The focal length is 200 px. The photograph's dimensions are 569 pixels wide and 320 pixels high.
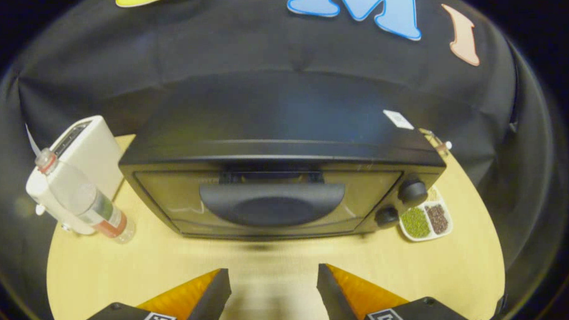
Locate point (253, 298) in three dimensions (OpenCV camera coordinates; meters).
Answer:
(-0.036, 0.197, 0.193)

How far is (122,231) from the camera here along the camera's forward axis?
8.53 inches

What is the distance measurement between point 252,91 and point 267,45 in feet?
0.904

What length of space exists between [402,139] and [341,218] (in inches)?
4.67

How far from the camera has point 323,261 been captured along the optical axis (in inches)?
9.47

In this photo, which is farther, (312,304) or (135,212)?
(135,212)

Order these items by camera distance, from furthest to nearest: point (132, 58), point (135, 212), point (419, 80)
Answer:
point (419, 80) → point (132, 58) → point (135, 212)

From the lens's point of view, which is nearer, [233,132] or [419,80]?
[233,132]

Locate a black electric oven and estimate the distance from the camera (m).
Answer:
(274, 160), 0.134 m

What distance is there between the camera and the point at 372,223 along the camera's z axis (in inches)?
9.15

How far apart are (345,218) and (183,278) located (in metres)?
0.232

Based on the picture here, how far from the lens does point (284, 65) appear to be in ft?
1.439

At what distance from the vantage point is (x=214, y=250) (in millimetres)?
240

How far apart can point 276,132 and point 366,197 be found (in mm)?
110

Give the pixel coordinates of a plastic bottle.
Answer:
(84, 200)

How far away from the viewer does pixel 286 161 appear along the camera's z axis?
135 millimetres

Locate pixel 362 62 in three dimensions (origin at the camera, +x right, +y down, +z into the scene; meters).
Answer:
(0.205, -0.292, 0.433)

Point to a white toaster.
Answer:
(80,160)

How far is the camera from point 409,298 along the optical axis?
186 millimetres

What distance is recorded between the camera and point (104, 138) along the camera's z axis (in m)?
0.281
